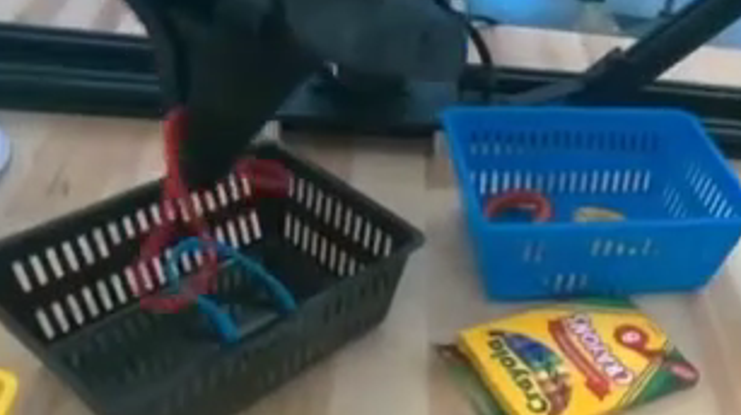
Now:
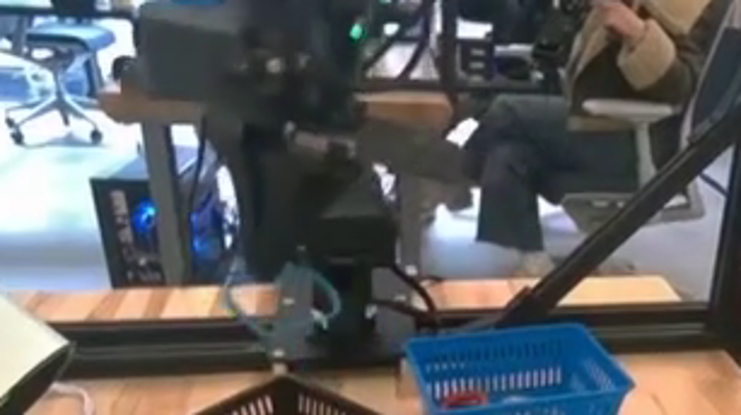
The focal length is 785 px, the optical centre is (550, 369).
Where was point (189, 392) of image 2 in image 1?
[143, 146]
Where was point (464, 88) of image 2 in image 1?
out of view
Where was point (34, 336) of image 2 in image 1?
out of view
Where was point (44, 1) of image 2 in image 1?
out of view
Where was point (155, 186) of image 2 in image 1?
out of view
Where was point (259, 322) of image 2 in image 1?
hidden
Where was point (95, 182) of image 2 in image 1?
out of view
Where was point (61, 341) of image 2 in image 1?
out of view
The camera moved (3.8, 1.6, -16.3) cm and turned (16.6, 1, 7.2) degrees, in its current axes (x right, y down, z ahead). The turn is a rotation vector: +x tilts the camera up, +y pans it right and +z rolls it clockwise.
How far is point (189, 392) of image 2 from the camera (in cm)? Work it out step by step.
In image 1: (143, 146)
Lens distortion: small
With the camera's turn undone = (143, 146) rotated by (-16.6, -1, -7.2) degrees = (128, 430)
Disparity in x = 128 - 189 = -61 px
Pixels from centre = 128 - 550 = -422 px
Depth = (focal length * move right - pixels from centre * move ahead) / disparity = (785 * 3.8 - (-422) * (-16.3)) / (-61) = (2983 - 6878.6) / (-61) = -3895.6 / (-61) = 63.9 cm
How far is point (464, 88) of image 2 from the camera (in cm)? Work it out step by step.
In image 1: out of view, so can't triangulate
Depth: about 196.3 cm
